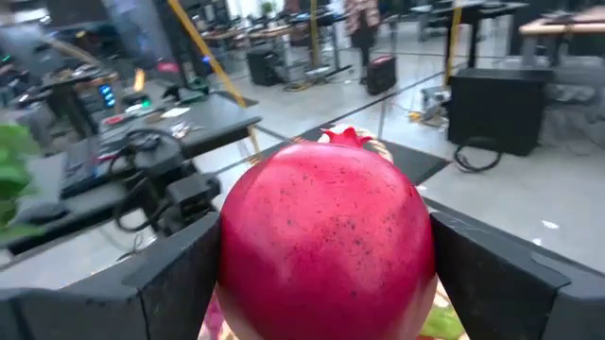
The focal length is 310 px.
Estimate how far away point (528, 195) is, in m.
1.833
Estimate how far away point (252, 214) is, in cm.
9.0
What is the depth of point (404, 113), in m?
3.178
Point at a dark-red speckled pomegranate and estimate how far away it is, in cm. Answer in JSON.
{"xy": [325, 240], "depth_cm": 8.2}
